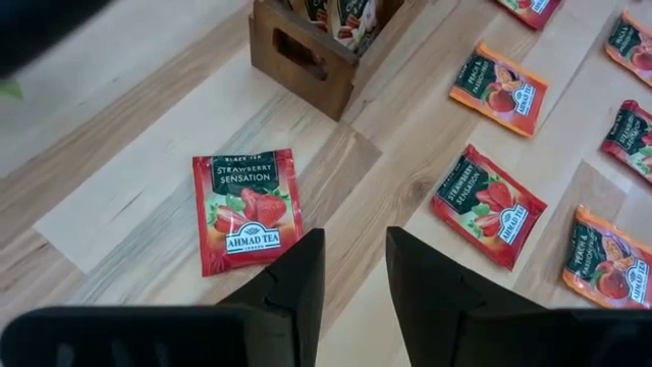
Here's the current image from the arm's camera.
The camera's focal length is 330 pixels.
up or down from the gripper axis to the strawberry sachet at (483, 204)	Down.
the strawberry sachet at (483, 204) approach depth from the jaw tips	4.9 in.
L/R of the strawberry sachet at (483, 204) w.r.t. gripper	Right.
